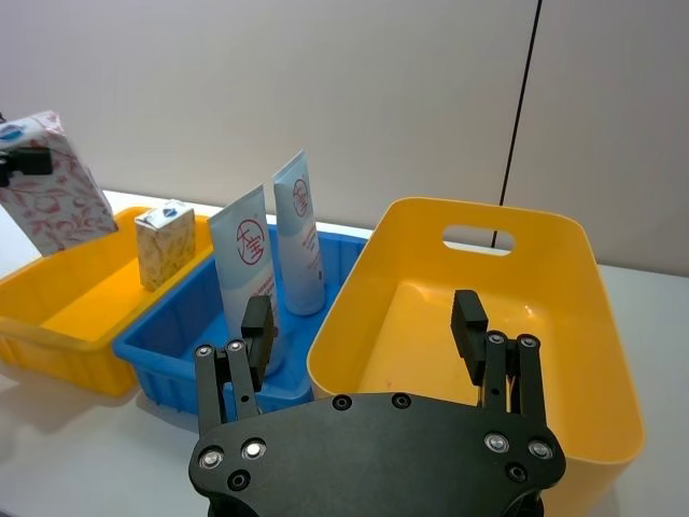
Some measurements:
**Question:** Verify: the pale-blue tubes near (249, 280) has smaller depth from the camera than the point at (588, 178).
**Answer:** Yes.

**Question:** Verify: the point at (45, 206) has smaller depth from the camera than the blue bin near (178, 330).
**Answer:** Yes.

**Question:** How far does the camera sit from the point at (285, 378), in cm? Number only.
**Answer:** 41.0

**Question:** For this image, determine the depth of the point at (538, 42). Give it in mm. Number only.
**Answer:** 491

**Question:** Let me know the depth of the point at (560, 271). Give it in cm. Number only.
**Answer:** 45.5

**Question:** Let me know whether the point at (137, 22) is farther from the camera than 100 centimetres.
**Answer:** No.

